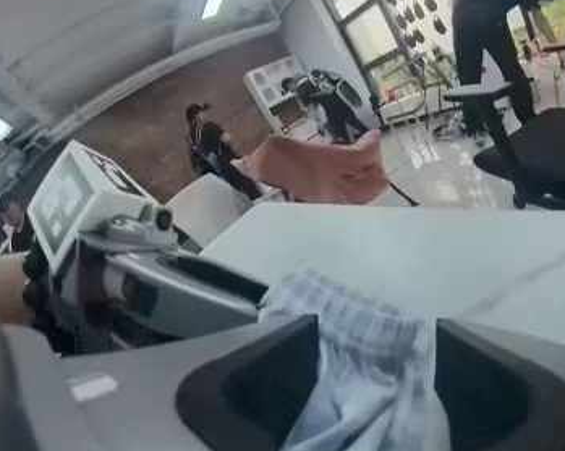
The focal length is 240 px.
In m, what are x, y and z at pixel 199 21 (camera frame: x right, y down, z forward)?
(-1.445, -2.832, 3.040)

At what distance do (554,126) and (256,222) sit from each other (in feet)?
3.298

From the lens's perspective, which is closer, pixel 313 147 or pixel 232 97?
pixel 313 147

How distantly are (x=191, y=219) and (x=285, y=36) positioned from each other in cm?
422.0

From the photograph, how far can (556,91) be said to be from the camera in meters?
1.040

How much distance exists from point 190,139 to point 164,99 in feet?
4.396

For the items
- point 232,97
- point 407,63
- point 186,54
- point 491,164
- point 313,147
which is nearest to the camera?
point 491,164

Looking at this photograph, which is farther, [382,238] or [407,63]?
[407,63]

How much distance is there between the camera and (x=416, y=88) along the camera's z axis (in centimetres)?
282.2

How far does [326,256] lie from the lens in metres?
0.248

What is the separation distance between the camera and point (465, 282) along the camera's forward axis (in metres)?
0.118

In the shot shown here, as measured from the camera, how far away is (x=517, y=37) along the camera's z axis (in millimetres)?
1323

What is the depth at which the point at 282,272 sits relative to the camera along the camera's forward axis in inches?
11.03

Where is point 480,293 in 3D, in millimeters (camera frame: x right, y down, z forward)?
(107, 43, 106)

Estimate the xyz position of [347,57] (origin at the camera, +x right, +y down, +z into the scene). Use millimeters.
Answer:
(848, -2684, 3291)

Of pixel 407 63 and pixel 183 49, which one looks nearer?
pixel 407 63

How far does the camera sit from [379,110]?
338.5cm

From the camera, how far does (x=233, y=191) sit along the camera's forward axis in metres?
1.574

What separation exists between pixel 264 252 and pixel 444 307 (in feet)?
0.871

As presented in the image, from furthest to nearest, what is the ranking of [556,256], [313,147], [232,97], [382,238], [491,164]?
[232,97] → [313,147] → [491,164] → [382,238] → [556,256]

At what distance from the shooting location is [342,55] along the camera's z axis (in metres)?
3.251

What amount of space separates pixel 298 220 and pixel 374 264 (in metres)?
0.196

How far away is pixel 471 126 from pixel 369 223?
1.922 meters
